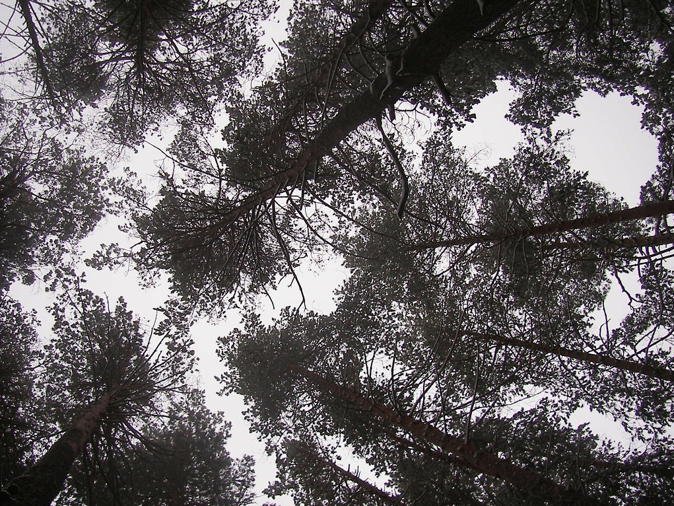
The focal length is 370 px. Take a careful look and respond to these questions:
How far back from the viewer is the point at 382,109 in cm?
293

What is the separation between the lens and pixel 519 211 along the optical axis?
5.58 m

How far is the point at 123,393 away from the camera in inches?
233

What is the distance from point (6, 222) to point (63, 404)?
3638 millimetres

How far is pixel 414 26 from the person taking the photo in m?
2.15

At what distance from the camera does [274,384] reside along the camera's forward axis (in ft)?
27.2

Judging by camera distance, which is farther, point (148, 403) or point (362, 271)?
point (362, 271)

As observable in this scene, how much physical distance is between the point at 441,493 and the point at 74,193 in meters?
9.14

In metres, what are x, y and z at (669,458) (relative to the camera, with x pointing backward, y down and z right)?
(-6.10, 3.09, 4.96)

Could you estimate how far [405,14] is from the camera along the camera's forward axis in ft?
16.3

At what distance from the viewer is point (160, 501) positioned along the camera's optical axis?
7.54m

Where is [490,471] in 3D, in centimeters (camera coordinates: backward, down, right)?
(-497, 279, 194)

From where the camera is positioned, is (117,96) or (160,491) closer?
(117,96)

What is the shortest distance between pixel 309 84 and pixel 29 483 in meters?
4.74

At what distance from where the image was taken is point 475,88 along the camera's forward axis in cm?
675

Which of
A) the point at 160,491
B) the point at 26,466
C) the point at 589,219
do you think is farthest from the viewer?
the point at 160,491

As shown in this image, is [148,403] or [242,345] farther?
[242,345]

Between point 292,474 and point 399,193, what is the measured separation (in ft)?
20.7

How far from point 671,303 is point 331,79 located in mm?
7176

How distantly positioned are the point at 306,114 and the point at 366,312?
5334 mm

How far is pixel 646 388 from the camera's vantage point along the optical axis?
6734 mm

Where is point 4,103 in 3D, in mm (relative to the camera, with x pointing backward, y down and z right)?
(-6388, -2764, -6140)

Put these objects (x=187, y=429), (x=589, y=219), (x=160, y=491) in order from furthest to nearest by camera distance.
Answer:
1. (x=187, y=429)
2. (x=160, y=491)
3. (x=589, y=219)
